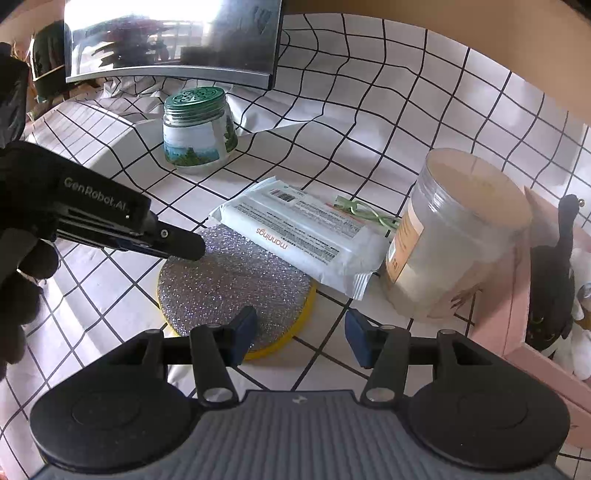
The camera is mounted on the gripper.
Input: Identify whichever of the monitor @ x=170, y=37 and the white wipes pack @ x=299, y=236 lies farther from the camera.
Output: The monitor
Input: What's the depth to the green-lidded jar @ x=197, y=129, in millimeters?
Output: 231 millimeters
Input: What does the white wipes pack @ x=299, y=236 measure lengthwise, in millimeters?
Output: 122 millimeters
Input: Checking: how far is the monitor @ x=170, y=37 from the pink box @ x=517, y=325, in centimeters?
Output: 44.7 centimeters
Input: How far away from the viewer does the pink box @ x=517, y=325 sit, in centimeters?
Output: 11.3 centimeters
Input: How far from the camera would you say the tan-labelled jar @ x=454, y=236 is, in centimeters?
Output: 12.5 centimeters
